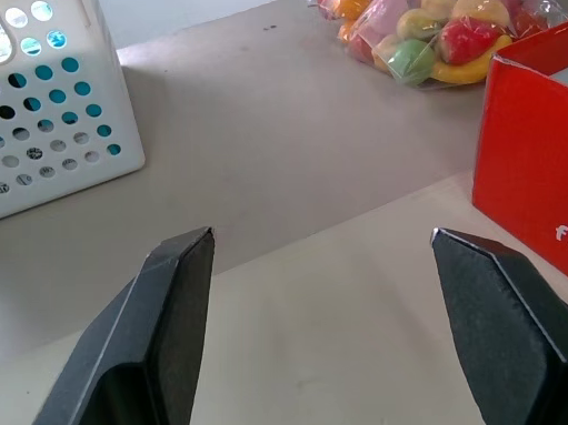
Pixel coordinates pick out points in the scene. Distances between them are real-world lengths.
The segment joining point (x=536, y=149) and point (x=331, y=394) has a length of 13 cm.
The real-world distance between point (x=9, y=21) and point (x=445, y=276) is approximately 24 cm.
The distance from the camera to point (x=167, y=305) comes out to 7 cm.
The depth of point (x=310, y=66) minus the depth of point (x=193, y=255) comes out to 30 cm.
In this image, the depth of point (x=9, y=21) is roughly 22 cm.
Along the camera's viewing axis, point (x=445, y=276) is 10 cm out.
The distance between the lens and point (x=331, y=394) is 16 cm.
